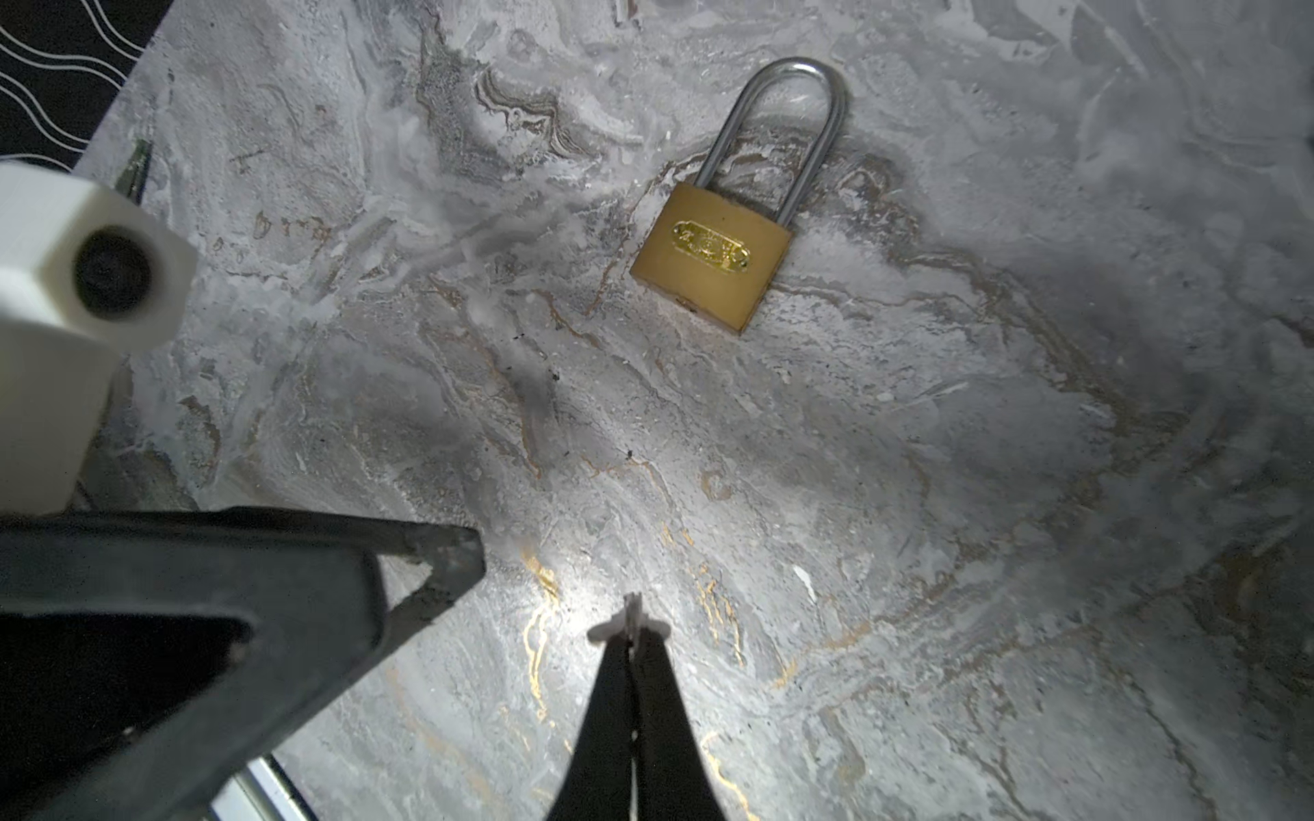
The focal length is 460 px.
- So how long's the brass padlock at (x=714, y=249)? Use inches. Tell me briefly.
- The longest side of the brass padlock at (x=714, y=249) is approximately 4.7 inches.
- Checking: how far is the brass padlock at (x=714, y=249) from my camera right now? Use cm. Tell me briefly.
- Measured from the camera, the brass padlock at (x=714, y=249) is 19.6 centimetres away.
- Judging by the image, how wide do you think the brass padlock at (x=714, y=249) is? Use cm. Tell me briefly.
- The brass padlock at (x=714, y=249) measures 4.8 centimetres across.
